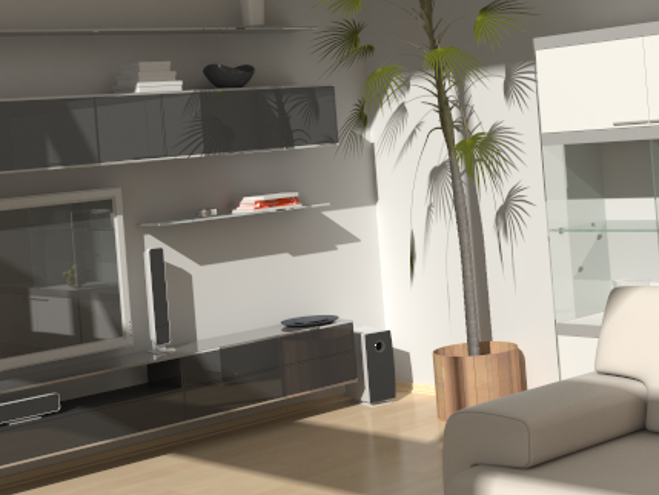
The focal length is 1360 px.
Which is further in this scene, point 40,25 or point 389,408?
point 389,408

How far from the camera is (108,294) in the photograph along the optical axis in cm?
635

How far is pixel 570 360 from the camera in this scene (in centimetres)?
595

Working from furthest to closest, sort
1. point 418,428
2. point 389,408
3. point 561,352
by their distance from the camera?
point 389,408, point 418,428, point 561,352

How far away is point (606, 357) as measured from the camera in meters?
4.27

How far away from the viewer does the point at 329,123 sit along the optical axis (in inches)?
270

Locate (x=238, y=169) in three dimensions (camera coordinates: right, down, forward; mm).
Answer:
(-451, -392, 6892)

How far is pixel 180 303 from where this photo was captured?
6.70m

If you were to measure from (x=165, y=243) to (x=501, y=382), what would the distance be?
1.73 m

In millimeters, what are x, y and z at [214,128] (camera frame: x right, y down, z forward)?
(-538, -561, 6437)

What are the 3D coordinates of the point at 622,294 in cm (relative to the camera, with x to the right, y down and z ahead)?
(93, 15, 431)

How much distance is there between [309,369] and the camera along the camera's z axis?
22.3 feet

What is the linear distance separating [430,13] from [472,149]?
2.37 ft

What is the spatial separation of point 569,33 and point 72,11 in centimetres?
229

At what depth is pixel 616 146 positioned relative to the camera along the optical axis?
610 centimetres

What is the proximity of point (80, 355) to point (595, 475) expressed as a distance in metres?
3.14

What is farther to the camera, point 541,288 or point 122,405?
point 541,288

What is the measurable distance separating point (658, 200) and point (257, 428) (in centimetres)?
242

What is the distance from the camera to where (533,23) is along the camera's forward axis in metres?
6.40

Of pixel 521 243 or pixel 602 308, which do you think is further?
pixel 521 243

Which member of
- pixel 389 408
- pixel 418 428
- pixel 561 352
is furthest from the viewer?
pixel 389 408

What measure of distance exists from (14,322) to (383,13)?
2543mm

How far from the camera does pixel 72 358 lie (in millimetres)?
6347
